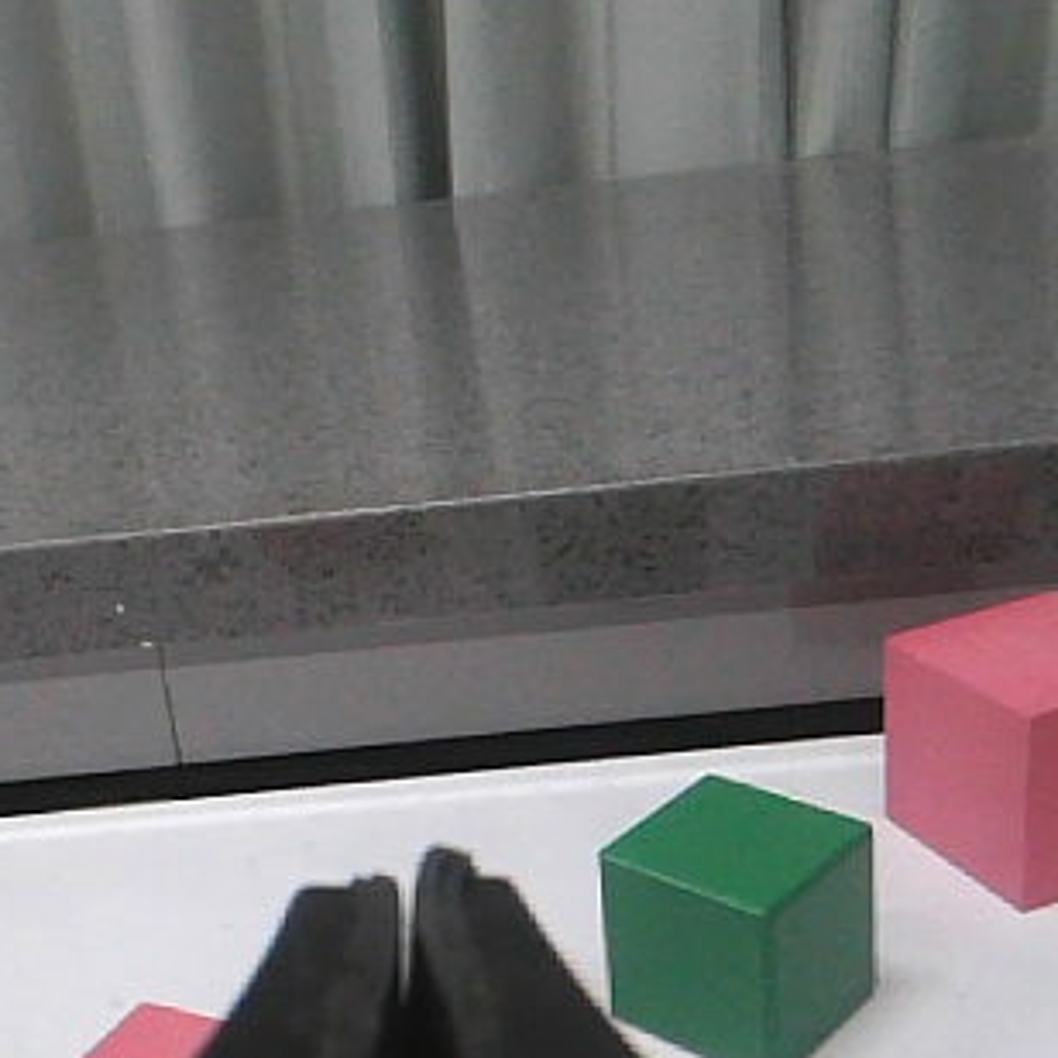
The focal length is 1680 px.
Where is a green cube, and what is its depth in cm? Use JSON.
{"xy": [736, 891], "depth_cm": 39.2}
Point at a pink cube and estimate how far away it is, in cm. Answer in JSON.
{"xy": [1042, 712], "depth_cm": 43.6}
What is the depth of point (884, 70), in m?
1.108
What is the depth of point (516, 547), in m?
0.532
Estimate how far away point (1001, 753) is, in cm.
44.8
